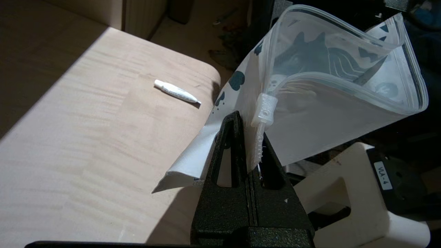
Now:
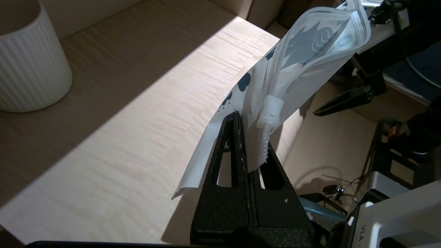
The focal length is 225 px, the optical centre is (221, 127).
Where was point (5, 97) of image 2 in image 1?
out of view
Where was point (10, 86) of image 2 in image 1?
out of view
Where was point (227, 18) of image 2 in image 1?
[96, 31]
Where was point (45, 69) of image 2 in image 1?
out of view
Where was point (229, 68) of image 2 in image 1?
[112, 98]
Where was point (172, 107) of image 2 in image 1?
[33, 179]
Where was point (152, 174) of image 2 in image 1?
out of view
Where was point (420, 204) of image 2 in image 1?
[325, 183]
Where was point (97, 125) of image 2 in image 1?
out of view
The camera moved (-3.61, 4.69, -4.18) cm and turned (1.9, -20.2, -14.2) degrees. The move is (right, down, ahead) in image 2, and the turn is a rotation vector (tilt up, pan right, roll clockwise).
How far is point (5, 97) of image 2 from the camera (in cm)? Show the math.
Same point in image 1: out of view, so can't triangulate
Estimated depth ≈ 22.4 cm
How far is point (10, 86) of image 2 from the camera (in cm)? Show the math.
Same point in image 1: out of view, so can't triangulate
Estimated depth ≈ 21.5 cm
